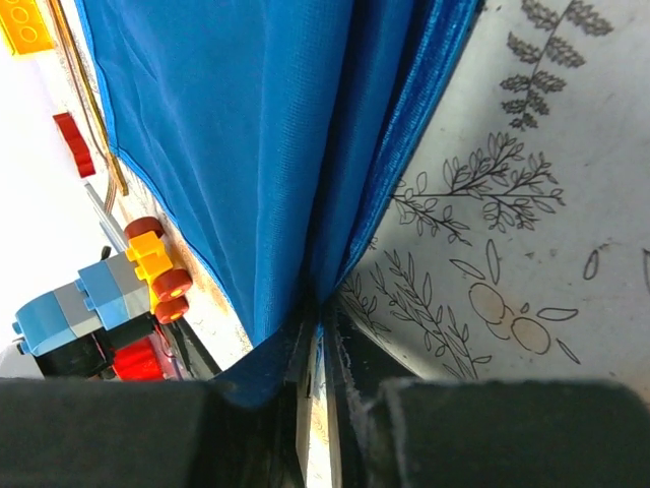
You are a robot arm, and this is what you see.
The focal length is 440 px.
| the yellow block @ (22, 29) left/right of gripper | Left |
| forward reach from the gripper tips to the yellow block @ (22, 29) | 12.8 in |
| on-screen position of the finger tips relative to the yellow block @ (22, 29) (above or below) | Below |
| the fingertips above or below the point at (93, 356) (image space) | Above |
